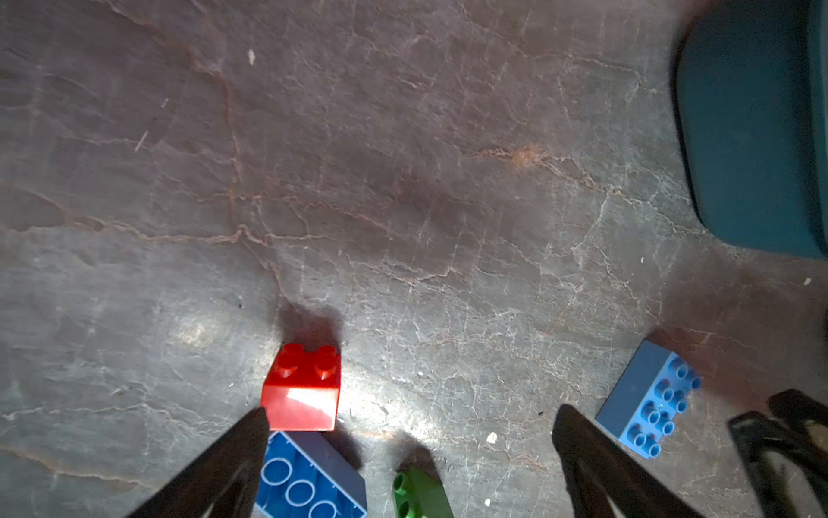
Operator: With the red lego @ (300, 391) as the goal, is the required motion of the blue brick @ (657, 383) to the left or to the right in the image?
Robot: Left.
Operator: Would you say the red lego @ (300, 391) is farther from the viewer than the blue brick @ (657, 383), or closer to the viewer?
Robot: Closer.
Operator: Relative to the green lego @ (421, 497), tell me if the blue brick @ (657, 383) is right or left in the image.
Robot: Right.
